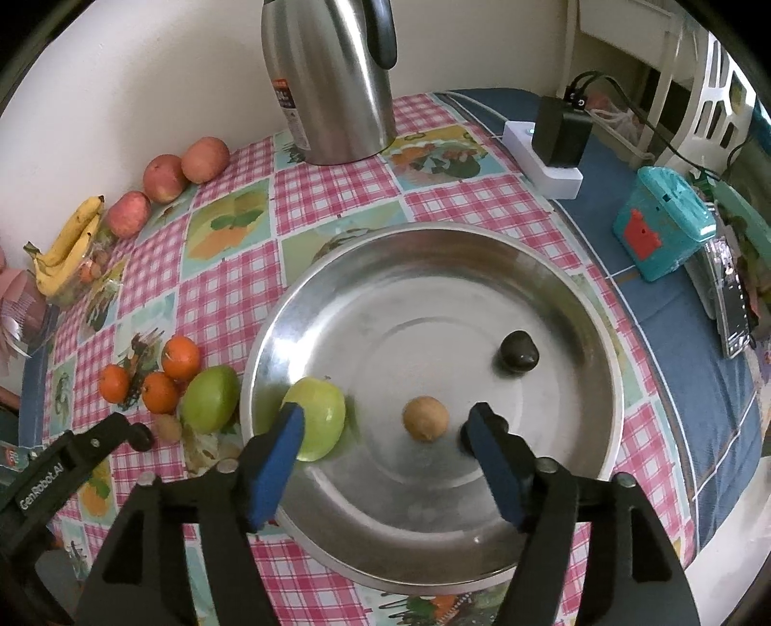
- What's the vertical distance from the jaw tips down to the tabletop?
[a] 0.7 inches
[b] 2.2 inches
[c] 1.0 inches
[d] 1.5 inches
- b
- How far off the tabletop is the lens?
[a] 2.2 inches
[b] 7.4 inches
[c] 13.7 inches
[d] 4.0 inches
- b
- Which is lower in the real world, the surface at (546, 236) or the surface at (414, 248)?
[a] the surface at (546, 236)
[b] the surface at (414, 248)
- a
